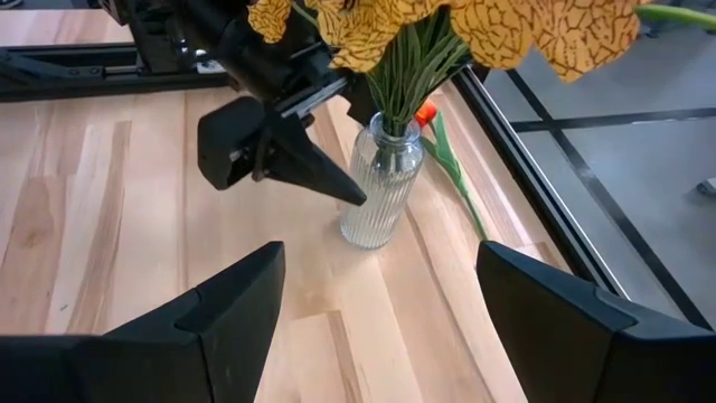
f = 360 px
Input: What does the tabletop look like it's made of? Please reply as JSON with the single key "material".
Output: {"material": "wood"}
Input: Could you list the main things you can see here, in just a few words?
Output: Robot arm, gripper fingers, vase, yellow flowers, orange-red tulip, table, floor
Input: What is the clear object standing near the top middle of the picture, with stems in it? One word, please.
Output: Vase
Input: Tell me which is closer to the gripper: the black frame rail seen at (526, 178) or the spot seen at (380, 191).
Output: The spot seen at (380, 191).
